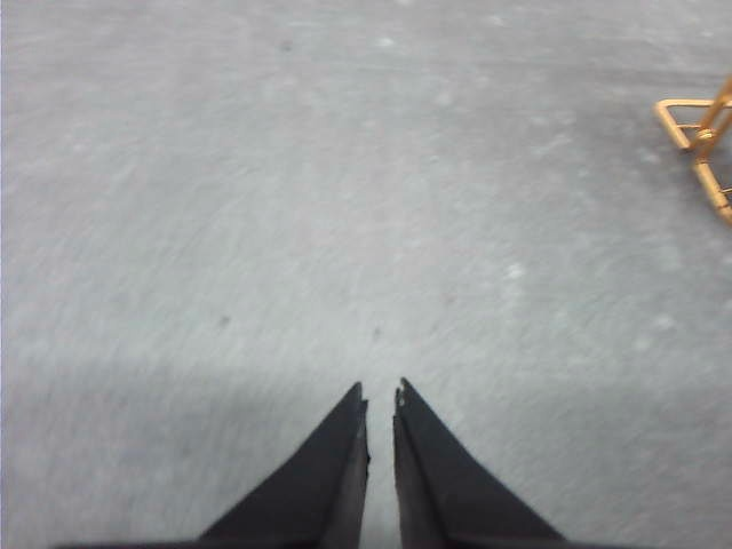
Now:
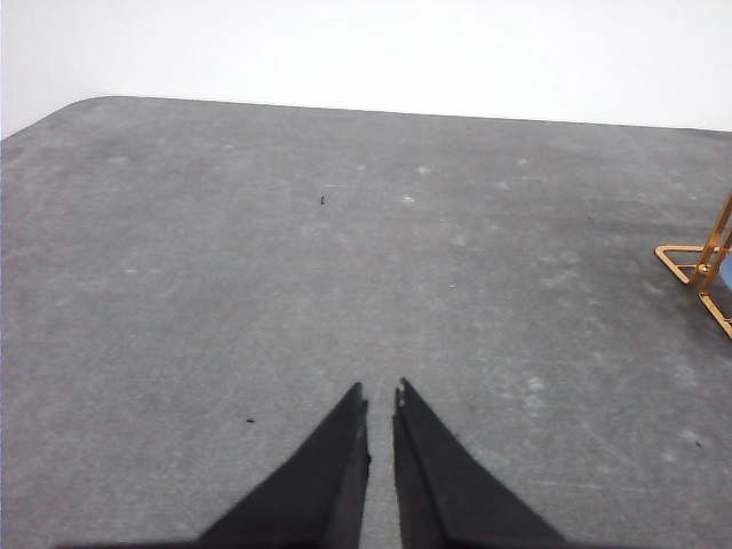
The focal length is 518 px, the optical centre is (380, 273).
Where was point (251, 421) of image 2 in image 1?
[227, 319]
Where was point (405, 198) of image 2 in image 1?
[383, 40]
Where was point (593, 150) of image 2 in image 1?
out of view
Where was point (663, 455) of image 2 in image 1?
[637, 342]
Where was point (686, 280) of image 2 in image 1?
[686, 144]
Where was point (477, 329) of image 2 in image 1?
[459, 210]
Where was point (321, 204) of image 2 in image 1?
[286, 51]
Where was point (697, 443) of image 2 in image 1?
[671, 328]
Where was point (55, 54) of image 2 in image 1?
out of view
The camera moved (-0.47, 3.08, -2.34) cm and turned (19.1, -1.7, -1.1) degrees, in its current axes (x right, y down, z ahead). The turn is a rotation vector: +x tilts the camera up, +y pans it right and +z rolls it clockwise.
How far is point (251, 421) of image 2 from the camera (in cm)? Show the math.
Match in image 1: (227, 319)
Lens distortion: small
Without the rotation = (227, 319) rotated by (-19.1, 1.7, 1.1) degrees = (228, 501)
Shift in y = 501 − 421 = 80 px
Pixels from centre = 501 − 273 = 228 px
Depth = (focal length × move down − pixels from centre × move ahead) / shift = (518 × 3.08 − 228 × (-2.34)) / 80 = (1595.44 − (-533.52)) / 80 = 2128.96 / 80 = 26.6 cm
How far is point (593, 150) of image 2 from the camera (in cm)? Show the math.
Match in image 1: out of view, so can't triangulate
Estimated depth ≈ 61.7 cm
